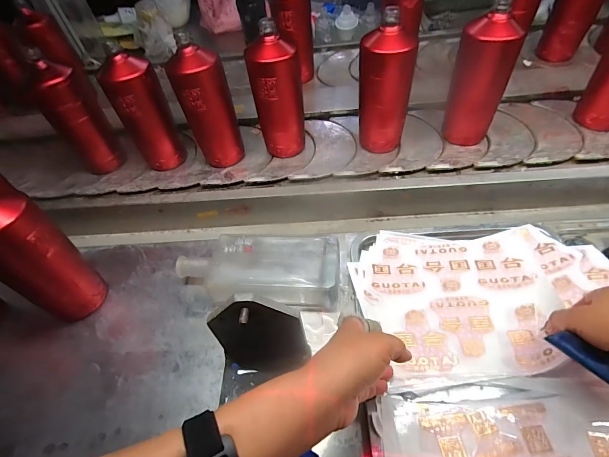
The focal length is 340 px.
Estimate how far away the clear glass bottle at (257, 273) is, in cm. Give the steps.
Edges: (176, 273), (339, 273)
Real size: about 22.5 cm
Size in the image = 339 - 176 = 163 px
Distance = focal length * real size / size in the image = 340 * 22.5 / 163 = 46.9 cm
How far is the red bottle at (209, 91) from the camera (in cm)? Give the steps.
Edges: (178, 31), (234, 165)
Real size: about 24.3 cm
Size in the image = sqrt((234 - 178)^2 + (165 - 31)^2) = 145 px
Distance = focal length * real size / size in the image = 340 * 24.3 / 145 = 57.0 cm
